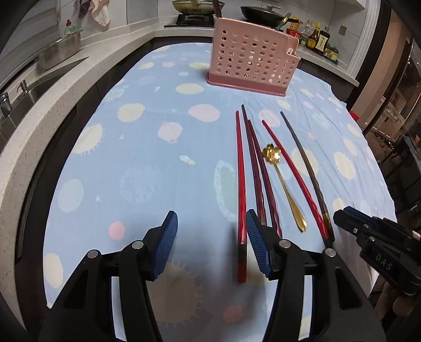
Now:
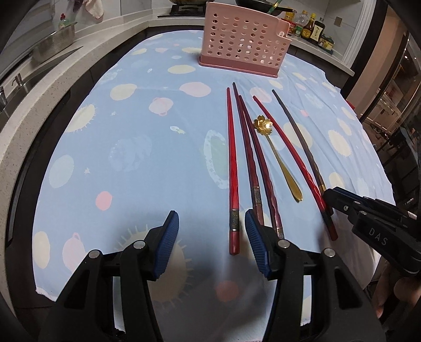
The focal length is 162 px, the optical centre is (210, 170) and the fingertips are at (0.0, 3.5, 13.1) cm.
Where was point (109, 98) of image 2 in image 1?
[117, 118]
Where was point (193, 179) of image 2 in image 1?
[203, 212]
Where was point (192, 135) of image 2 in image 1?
[202, 166]
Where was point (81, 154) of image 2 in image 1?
[91, 179]
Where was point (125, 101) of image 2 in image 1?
[133, 124]
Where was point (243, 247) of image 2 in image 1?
[249, 276]
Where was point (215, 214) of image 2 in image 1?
[225, 247]
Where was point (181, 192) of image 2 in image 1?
[192, 226]
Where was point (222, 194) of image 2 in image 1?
[232, 228]
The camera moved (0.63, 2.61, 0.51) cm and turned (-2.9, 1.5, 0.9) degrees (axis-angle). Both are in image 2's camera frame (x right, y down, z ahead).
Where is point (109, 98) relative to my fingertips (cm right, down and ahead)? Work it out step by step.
In image 1: (117, 118)
Lens distortion: too large to triangulate
Estimated depth ≈ 20.8 cm
Right of the camera ≈ -16.5 cm
Down from the camera ≈ -11.9 cm
From the fingertips = (right, down, depth) - fingertips = (-16.5, -11.9, 20.8) - (0.0, 3.5, 13.1) = (-16.5, -15.4, 7.7) cm
Would closing now pinch that exact spot? no
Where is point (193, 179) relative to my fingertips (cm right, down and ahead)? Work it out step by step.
In image 1: (203, 212)
Lens distortion: small
Corrected for the turn = (203, 212) rotated by (2.9, -1.5, -0.9) degrees = (199, 204)
Shift in y = 204 - 179 = 25 px
Pixels from centre = 204 - 170 = 34 px
Depth = (focal length × move down - pixels from centre × move ahead) / shift = (162 × 2.61 - 34 × 0.51) / 25 = (422.82 - 17.34) / 25 = 405.48 / 25 = 16.2 cm
Right of the camera = (x - centre x) × depth / focal length = (193 - 210) × 16.2 / 162 = -1.7 cm
Down from the camera = (y - centre y) × depth / focal length = (179 - 170) × 16.2 / 162 = 0.9 cm
From the fingertips = (right, down, depth) - fingertips = (-1.7, 0.9, 16.2) - (0.0, 3.5, 13.1) = (-1.7, -2.6, 3.1) cm
Would closing now pinch that exact spot? no
